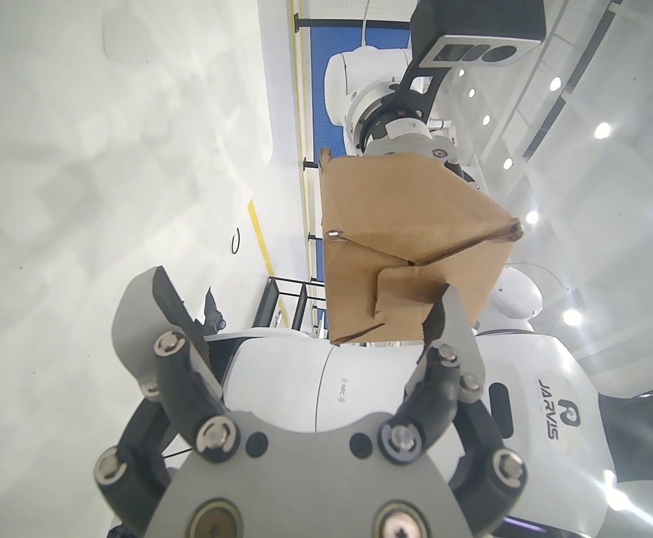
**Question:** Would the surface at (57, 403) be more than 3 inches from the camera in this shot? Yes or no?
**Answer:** yes

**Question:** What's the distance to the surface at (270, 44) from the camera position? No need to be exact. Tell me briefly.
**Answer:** Roughly 71 inches.

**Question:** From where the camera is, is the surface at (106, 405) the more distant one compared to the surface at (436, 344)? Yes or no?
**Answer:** yes

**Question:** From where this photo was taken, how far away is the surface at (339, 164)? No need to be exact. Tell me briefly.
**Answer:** Close to 6 inches.

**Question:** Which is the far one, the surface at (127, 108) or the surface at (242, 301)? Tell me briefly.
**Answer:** I think the surface at (242, 301).

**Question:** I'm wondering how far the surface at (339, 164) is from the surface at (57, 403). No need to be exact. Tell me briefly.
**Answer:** Around 11 inches, point to point.

